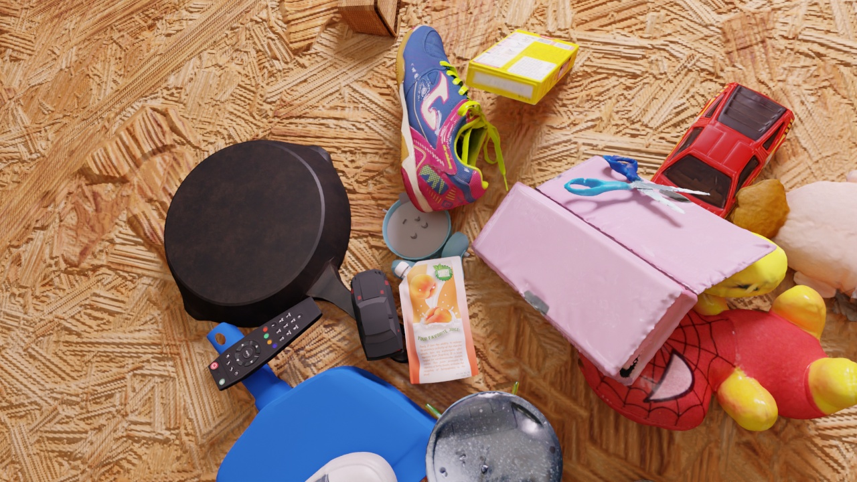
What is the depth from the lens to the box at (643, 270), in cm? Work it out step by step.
Edge pixels: (512, 185), (668, 336)
True span across the line of sight ≈ 19.6 cm
Span in the image = sqrt((668 - 512)^2 + (336 - 185)^2) = 217 px
Focal length ≈ 610 px
Depth = focal length * true span / span in the image = 610 * 19.6 / 217 = 55.1 cm
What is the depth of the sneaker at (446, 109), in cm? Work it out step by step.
Edge pixels: (425, 25), (459, 206)
True span across the line of sight ≈ 19.7 cm
Span in the image = sqrt((459 - 425)^2 + (206 - 25)^2) = 184 px
Depth = focal length * true span / span in the image = 610 * 19.7 / 184 = 65.3 cm
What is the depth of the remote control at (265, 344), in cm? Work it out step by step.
Edge pixels: (214, 380), (315, 303)
True span across the line of sight ≈ 12.9 cm
Span in the image = sqrt((315 - 214)^2 + (380 - 303)^2) = 127 px
Depth = focal length * true span / span in the image = 610 * 12.9 / 127 = 62.0 cm
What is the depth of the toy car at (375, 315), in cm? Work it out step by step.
Edge pixels: (371, 269), (394, 360)
True span across the line of sight ≈ 9.5 cm
Span in the image = sqrt((394 - 371)^2 + (360 - 269)^2) = 94 px
Depth = focal length * true span / span in the image = 610 * 9.5 / 94 = 61.6 cm
